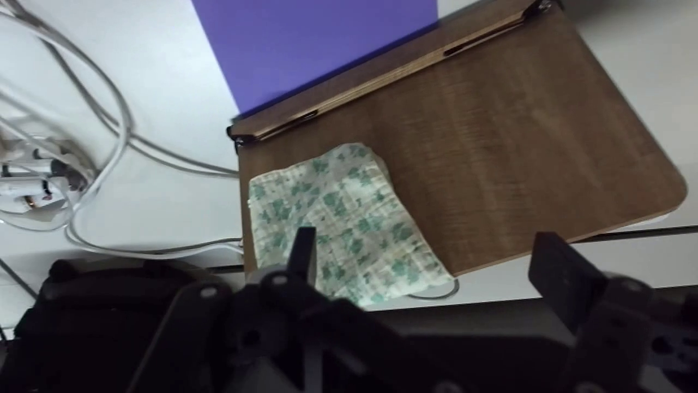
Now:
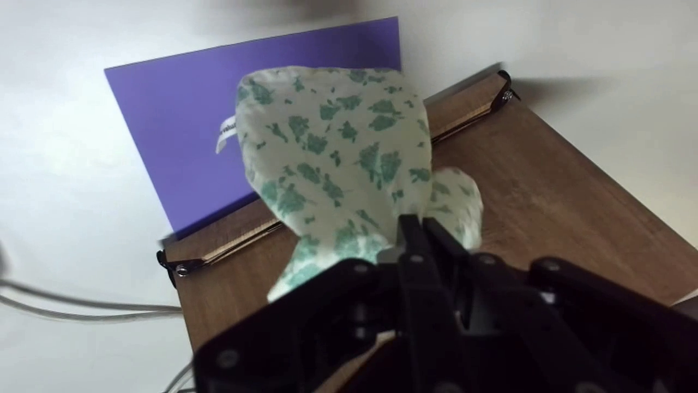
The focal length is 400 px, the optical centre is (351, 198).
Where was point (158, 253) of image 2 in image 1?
[227, 128]
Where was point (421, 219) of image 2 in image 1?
moved
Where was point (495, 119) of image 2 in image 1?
[529, 30]
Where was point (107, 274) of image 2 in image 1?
[196, 139]
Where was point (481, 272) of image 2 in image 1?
on the gripper
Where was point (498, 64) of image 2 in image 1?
out of view
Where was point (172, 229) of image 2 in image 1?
[238, 111]
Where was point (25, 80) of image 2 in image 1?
out of view
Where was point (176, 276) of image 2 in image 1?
[238, 146]
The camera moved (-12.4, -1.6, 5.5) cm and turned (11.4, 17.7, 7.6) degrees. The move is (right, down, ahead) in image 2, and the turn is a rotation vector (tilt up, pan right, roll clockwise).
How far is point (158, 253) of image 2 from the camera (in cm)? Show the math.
In image 1: (227, 128)
Lens distortion: small
With the camera's turn undone = (227, 128) rotated by (-11.4, -17.7, -7.6) degrees = (70, 233)
Shift in x = 70 − 158 = -88 px
Pixels from centre = 70 − 351 = -281 px
Depth = (focal length × move right − pixels from centre × move ahead) ÷ shift = (400 × (-12.4) − (-281) × 5.5) ÷ (-88) = (-4960 − (-1545.5)) ÷ (-88) = -3414.5 ÷ (-88) = 38.8 cm
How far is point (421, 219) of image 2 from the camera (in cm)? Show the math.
In image 1: it moved, so can't triangulate
Depth ≈ 16.6 cm
